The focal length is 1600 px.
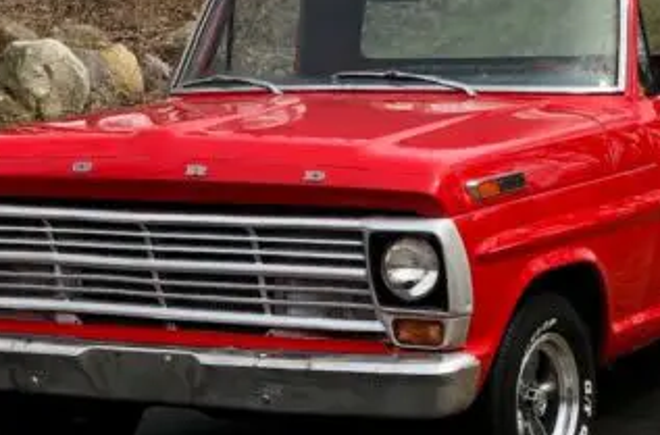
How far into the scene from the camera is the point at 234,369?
4.89m

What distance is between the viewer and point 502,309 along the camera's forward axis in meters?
4.96

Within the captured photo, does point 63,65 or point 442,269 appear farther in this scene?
point 63,65

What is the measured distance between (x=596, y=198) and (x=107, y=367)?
1.72 meters

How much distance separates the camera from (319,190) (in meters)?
4.76

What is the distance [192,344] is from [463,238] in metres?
0.95

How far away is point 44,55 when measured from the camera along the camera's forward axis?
1596cm

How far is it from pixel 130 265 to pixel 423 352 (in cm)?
100

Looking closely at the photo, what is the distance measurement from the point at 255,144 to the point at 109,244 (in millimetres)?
586

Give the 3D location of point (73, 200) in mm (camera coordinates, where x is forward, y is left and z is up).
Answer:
(5181, 820, 54)

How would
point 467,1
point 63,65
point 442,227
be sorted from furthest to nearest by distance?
point 63,65, point 467,1, point 442,227

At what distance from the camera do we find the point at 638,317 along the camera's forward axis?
19.1 ft

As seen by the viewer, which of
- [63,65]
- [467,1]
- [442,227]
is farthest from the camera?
[63,65]

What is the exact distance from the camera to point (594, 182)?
5.39m

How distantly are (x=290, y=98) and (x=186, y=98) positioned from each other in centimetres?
54

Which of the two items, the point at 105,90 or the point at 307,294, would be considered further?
the point at 105,90

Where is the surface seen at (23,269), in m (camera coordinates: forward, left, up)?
(5.36, 1.01, -0.17)

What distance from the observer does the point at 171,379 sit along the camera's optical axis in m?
4.98

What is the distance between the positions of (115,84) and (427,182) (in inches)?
493

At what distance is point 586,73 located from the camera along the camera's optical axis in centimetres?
588

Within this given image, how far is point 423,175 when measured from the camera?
15.3ft

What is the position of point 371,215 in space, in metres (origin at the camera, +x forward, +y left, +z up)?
(4.75, -0.12, 0.01)

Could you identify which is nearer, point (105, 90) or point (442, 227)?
point (442, 227)
